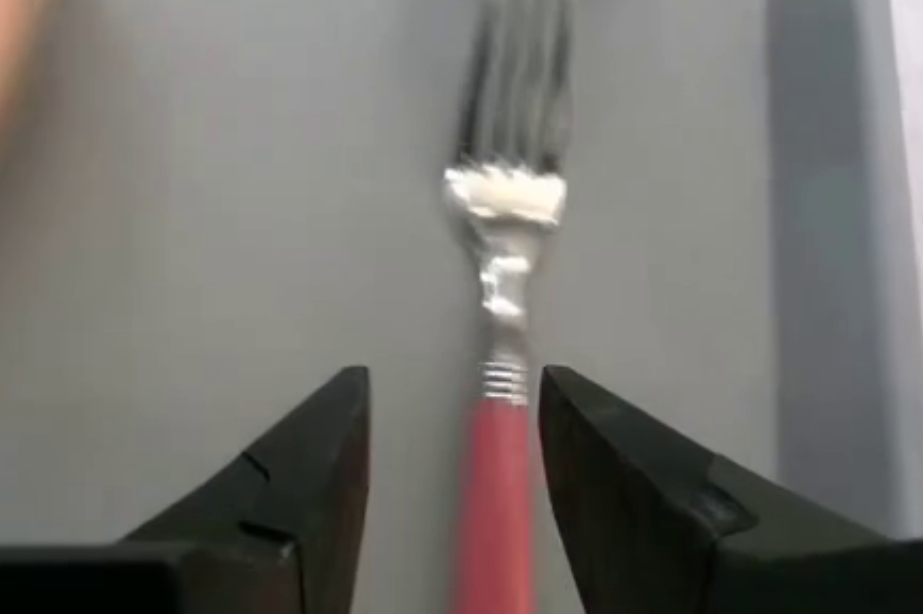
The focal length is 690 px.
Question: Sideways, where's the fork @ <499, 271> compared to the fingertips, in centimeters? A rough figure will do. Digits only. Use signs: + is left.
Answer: -1

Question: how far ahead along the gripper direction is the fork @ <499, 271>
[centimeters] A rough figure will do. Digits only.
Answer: 5

